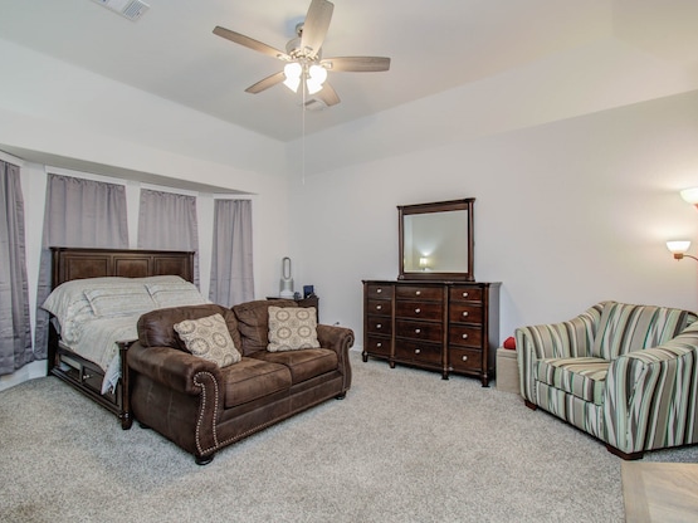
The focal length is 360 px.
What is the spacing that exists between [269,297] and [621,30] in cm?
510

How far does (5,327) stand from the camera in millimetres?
3495

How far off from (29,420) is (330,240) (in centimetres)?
384

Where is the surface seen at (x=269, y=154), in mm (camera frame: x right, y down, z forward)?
(-1186, -1614, 5441)

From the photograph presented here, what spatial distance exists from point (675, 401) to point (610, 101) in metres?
2.57

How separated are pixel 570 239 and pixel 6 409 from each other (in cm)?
539

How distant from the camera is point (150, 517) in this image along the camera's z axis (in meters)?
1.80

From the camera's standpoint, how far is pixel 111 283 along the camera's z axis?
13.0ft

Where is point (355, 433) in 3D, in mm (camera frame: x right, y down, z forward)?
(48, 1272, 2679)

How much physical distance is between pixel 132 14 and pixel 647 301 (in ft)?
15.6

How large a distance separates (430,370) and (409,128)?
2.85m

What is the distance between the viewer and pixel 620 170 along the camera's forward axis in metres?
3.32

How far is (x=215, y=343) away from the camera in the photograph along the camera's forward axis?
111 inches

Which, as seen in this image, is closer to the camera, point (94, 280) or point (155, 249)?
point (94, 280)

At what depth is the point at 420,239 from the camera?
4.51 m

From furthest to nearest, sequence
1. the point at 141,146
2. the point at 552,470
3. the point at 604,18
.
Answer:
the point at 141,146, the point at 604,18, the point at 552,470

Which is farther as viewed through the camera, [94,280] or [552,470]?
[94,280]

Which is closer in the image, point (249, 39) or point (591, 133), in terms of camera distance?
point (249, 39)

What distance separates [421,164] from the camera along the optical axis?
4626mm

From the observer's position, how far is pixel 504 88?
350cm

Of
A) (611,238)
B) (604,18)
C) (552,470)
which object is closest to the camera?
(552,470)

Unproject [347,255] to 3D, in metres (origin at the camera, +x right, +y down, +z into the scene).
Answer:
(-0.02, -0.09, 5.38)

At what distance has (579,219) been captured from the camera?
11.6 ft
